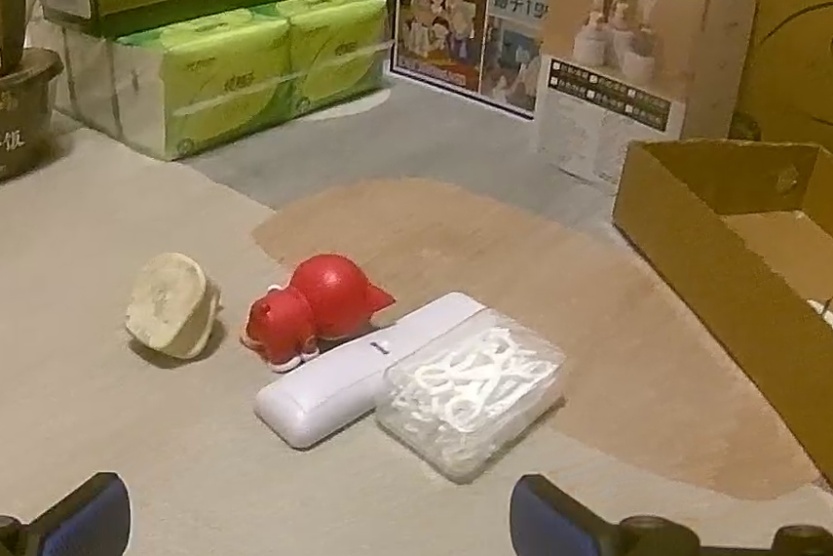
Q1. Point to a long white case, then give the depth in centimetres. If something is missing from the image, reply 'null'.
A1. (x=342, y=378), 33.5 centimetres

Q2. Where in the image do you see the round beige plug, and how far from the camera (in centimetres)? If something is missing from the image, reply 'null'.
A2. (x=171, y=307), 35.7 centimetres

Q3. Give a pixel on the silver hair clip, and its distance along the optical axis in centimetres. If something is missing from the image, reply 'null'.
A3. null

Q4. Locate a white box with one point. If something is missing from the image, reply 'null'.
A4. (x=644, y=57)

